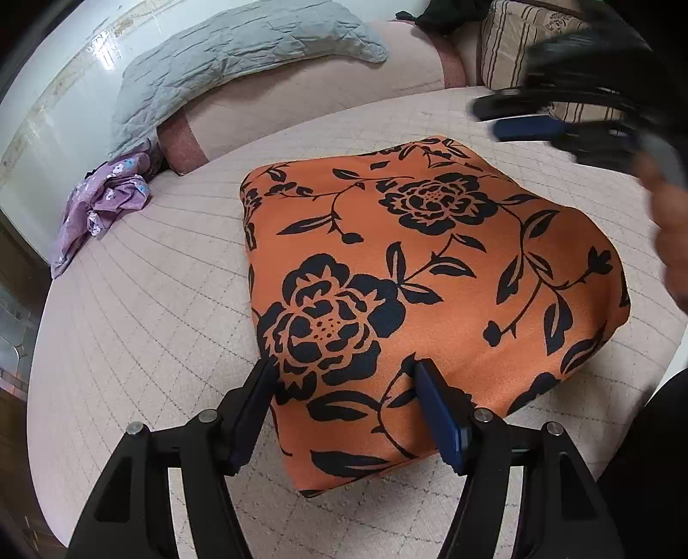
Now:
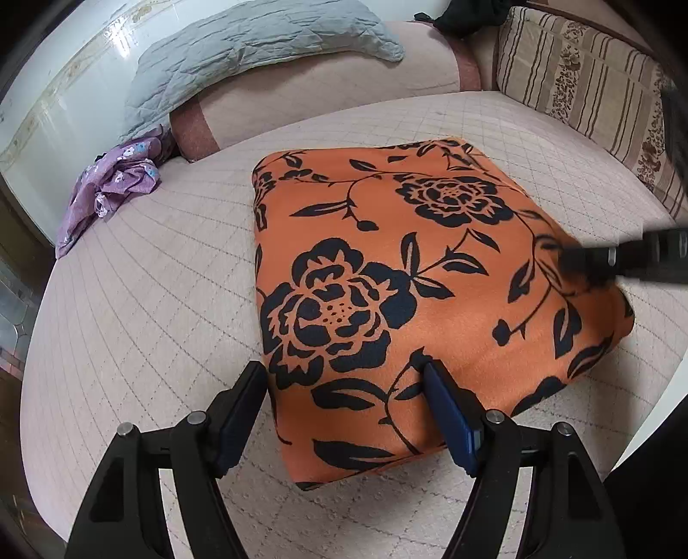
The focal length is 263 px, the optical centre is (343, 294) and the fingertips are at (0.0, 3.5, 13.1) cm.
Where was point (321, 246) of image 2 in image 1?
[309, 263]
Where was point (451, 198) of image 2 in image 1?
[434, 203]
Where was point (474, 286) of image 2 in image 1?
[462, 288]
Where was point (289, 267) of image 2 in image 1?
[280, 286]
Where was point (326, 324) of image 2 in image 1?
[316, 340]
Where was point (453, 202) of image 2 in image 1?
[436, 207]
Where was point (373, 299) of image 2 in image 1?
[360, 311]
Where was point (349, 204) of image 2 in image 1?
[334, 217]
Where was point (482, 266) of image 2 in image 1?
[469, 268]
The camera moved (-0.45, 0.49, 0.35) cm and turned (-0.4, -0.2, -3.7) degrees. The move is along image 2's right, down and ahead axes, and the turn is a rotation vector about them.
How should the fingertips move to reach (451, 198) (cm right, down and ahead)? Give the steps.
Match in image 1: (434, 203)
Lens distortion: large, but it has little effect on this depth
With the camera's turn undone = (434, 203) rotated by (0.4, 0.2, 3.7) degrees = (441, 207)
Shift in x = 441 − 451 = -10 px
Pixels from centre = 441 − 343 = 98 px
Depth = (focal length × move right − pixels from centre × move ahead) / shift = (263 × (-0.45) − 98 × 0.35) / (-10) = (-118.35 − 34.3) / (-10) = -152.65 / (-10) = 15.3 cm
Right of the camera ≈ 7.0 cm
Down from the camera ≈ -6.2 cm
Offset = (right, down, depth) − fingertips = (7.0, -6.2, 15.3) − (0.0, 3.5, 13.1) = (7.0, -9.7, 2.2) cm
Is that point where the fingertips would close? no
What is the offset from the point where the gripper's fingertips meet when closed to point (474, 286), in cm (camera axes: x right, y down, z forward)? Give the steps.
Match in image 1: (462, 288)
Lens distortion: too large to triangulate
Depth by eye ≈ 11.8 cm
Right of the camera ≈ 6.4 cm
Down from the camera ≈ -0.4 cm
Offset = (right, down, depth) − fingertips = (6.4, -0.4, 11.8) − (0.0, 3.5, 13.1) = (6.4, -3.9, -1.3) cm
Is that point where the fingertips would close? no
